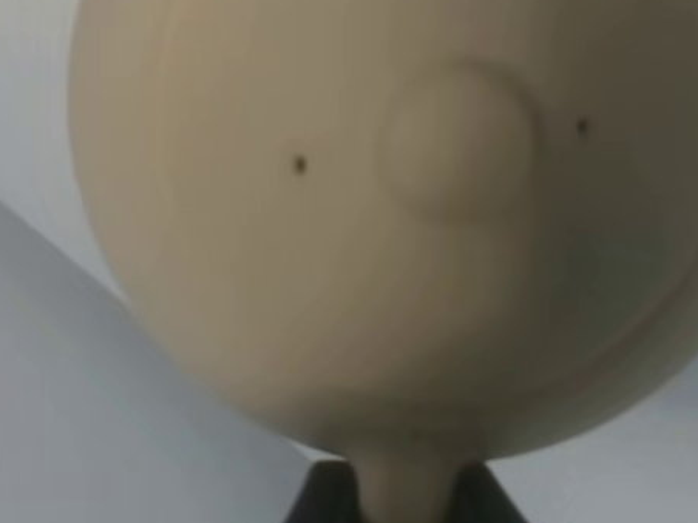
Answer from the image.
Find how much deeper point (531, 489) is than point (499, 275) in this image. Give it in cm. A rough figure will do. Digits only.
17
Range to point (531, 133)? Give it in cm. A rough figure will do. Digits only.
9
Need depth of point (36, 310) from the camera. Give it in cm. A rough figure will do. Digits only.
36
So how far away from us is point (318, 158) in this picture? Give it in cm. A rough figure will do. Digits only.
10
Need depth of point (281, 289) from the camera. Give it in cm. A rough figure will do. Digits only.
10
Give me the direct distance from point (499, 275) to point (36, 310). Give it in cm. A rough figure will do. Digits only.
29
From where this photo was taken, how far away is point (564, 222)? Give it in cm. A rough figure will do. Digits only.
10
What's the 3D distance point (531, 489) to point (531, 133)? Give it in cm. A rough figure will do. Digits only.
19
